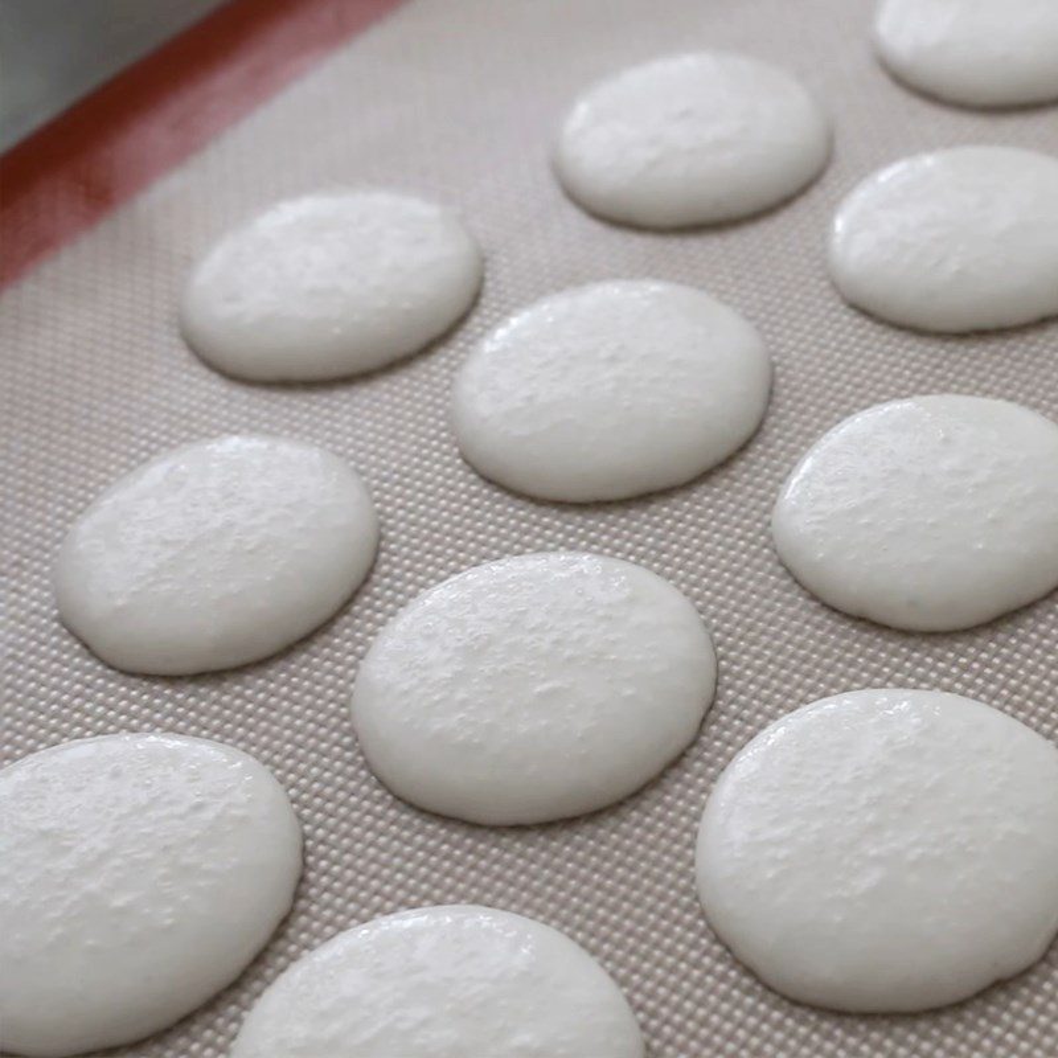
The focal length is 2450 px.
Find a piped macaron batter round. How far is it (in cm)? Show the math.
Location: (533, 689)
Edges: (356, 732), (710, 647)
Size in the image = sqrt((710 - 356)^2 + (732 - 647)^2) = 364 px
Real size ≈ 3.9 cm
Depth = focal length * real size / size in the image = 2450 * 3.9 / 364 = 26.2 cm
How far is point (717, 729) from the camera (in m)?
0.263
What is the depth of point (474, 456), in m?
0.291
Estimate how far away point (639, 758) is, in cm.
25.7
